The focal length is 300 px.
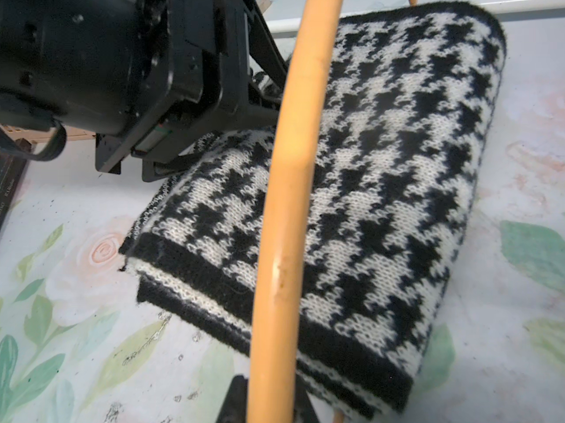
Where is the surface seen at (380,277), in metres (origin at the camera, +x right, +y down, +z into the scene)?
(0.043, 0.028, 0.136)

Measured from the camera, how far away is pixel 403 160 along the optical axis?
0.544 ft

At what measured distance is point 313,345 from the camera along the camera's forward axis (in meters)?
0.124

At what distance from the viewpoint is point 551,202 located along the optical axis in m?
0.187

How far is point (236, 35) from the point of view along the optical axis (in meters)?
0.140

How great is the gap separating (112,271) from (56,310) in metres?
0.051

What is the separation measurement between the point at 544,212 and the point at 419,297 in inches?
4.32

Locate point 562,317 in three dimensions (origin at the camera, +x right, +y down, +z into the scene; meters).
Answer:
(0.133, 0.047, 0.152)

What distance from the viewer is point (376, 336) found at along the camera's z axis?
12.5 cm

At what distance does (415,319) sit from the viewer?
0.130 m

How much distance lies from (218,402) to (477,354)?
13.4 centimetres

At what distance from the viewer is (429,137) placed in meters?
0.168

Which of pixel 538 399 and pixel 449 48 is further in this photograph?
pixel 449 48

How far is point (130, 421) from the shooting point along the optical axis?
0.163 metres

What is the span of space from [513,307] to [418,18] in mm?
175

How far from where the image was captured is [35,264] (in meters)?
0.263

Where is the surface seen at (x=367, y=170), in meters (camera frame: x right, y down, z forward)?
(0.046, -0.021, 0.169)

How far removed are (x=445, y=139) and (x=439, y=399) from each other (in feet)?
0.396

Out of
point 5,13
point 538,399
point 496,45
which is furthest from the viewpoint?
point 496,45

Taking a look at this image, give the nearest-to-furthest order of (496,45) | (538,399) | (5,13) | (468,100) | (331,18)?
(331,18)
(5,13)
(538,399)
(468,100)
(496,45)

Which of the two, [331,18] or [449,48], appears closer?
[331,18]

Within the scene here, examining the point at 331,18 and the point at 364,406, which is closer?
the point at 331,18

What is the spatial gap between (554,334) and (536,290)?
20 millimetres
